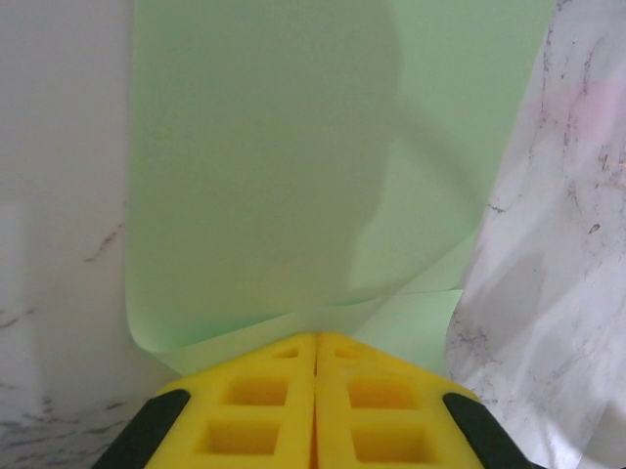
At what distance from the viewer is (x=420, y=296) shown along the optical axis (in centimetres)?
11.5

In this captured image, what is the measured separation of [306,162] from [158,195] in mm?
28

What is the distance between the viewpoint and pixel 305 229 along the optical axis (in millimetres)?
78

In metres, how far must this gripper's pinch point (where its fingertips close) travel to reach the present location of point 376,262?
0.027

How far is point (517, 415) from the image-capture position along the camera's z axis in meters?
0.235

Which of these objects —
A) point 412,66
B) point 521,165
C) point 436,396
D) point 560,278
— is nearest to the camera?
point 436,396

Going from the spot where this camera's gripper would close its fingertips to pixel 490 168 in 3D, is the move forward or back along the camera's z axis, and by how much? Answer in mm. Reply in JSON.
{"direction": "forward", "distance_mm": 21}

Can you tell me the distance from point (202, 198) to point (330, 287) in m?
0.039

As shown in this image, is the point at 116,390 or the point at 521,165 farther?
the point at 521,165

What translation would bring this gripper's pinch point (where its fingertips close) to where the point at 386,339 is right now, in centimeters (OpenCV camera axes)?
(2.1, 0.1, 1.6)

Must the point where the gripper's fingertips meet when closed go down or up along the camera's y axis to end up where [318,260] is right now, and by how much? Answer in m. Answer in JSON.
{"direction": "up", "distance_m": 0.024}

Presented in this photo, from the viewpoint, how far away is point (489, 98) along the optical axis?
0.104m

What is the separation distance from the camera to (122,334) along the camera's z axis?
0.062 meters

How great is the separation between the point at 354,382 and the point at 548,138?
0.117 metres

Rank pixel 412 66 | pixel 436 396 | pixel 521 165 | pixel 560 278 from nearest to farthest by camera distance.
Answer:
pixel 436 396 → pixel 412 66 → pixel 521 165 → pixel 560 278

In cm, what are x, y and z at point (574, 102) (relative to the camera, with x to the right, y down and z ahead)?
(9.6, -4.8, 13.8)

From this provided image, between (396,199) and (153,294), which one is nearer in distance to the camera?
(153,294)

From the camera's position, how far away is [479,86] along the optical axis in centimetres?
10.0

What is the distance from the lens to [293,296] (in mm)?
83

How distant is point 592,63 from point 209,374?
6.39 inches

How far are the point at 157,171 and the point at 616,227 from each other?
0.273 m

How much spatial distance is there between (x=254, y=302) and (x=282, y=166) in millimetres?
27

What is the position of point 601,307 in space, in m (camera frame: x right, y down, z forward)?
(0.214, 0.055, 0.280)

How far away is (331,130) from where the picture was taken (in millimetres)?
75

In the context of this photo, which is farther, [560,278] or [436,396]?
[560,278]

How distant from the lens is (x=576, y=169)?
0.161 meters

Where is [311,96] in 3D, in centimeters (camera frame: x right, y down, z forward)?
(0.0, -2.5, 6.9)
